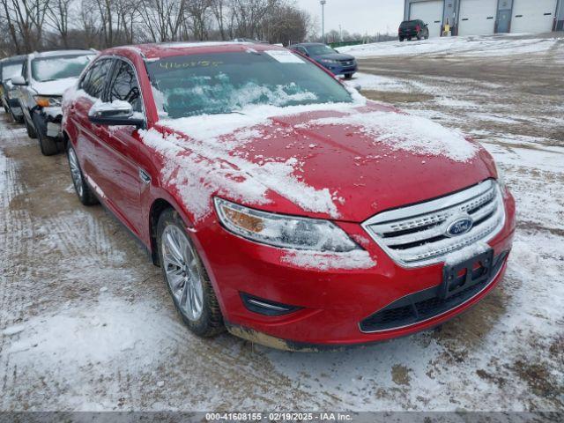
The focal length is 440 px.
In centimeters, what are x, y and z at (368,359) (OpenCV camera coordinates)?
(47, 80, 236)

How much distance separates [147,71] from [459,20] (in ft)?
176

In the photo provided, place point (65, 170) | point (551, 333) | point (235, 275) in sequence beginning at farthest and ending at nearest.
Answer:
point (65, 170)
point (551, 333)
point (235, 275)

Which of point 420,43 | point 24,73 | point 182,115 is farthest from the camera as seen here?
point 420,43

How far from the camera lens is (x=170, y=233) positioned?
8.36 feet

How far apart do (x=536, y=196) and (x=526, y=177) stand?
0.59 meters

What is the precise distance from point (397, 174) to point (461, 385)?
1.09 m

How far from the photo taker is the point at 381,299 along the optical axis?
1.89 meters

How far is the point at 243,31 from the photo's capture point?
48.7 meters

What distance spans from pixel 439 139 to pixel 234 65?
1723mm

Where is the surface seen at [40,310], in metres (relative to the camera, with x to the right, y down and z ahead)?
(-1.63, 0.67, 2.94)

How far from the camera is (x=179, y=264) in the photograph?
8.47 feet

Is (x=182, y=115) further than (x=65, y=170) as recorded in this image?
No

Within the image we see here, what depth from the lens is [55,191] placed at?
5523mm

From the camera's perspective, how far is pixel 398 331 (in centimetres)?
202

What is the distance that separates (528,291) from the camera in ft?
9.37

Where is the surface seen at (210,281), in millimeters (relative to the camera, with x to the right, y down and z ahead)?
(-369, 360, 2238)

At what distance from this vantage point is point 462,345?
2416 mm

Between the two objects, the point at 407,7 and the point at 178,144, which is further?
the point at 407,7

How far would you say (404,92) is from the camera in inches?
463

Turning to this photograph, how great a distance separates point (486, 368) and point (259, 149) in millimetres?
1646

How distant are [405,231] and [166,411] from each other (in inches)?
56.1

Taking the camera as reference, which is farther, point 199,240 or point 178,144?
point 178,144
